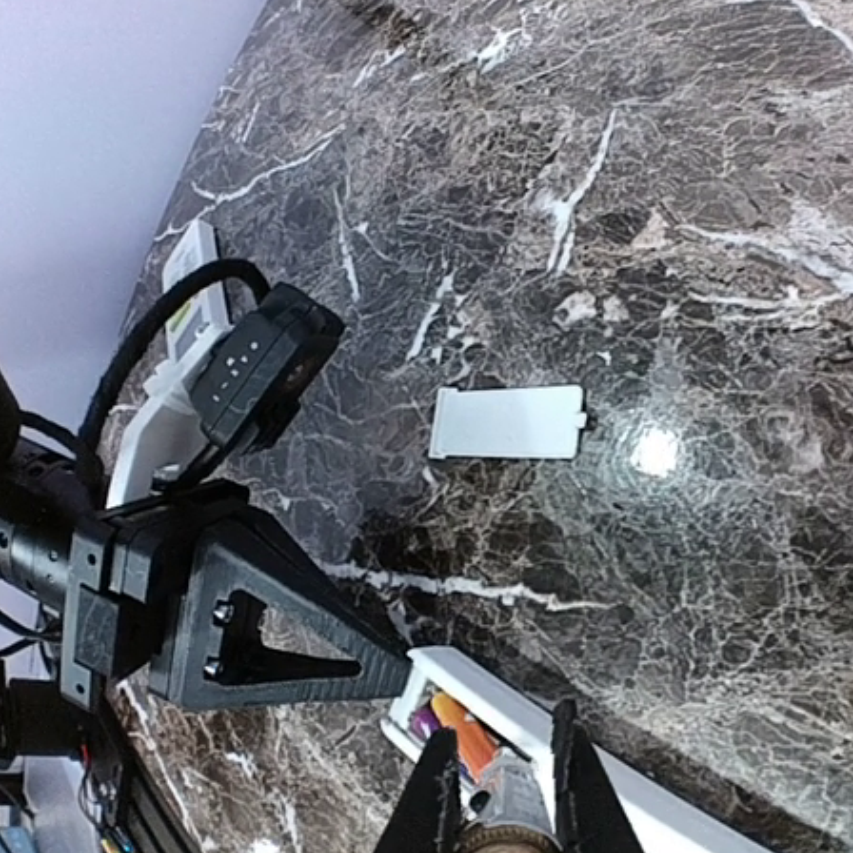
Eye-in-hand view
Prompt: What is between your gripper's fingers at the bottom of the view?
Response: A clear, cylinder-like object

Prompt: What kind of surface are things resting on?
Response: A dark, glossy marble-patterned tabletop

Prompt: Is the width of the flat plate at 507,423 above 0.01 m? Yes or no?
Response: Yes.

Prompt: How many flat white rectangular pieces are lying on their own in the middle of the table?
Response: There is one flat white rectangular piece in the middle of the table.

